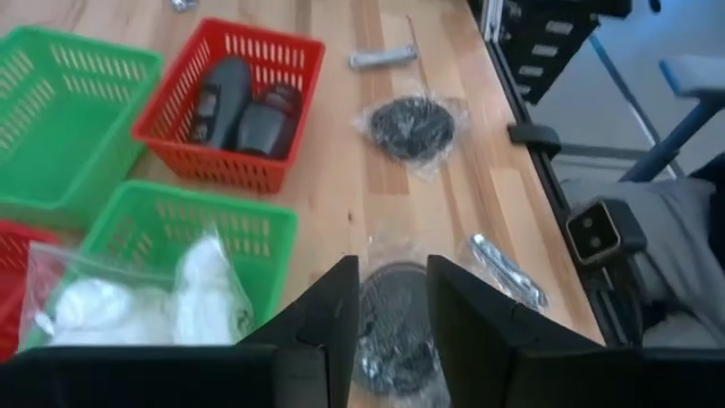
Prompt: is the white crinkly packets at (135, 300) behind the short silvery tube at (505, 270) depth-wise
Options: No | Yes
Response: No

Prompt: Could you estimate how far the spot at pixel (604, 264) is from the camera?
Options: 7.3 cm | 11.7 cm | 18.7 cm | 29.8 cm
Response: 29.8 cm

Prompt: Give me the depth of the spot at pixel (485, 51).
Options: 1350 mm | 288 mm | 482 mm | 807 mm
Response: 482 mm

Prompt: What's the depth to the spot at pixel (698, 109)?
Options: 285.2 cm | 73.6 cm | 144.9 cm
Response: 73.6 cm

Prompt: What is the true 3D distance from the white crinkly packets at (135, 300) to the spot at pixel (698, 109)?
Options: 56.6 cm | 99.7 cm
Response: 99.7 cm

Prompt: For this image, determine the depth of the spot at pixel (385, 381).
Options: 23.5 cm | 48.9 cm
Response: 23.5 cm

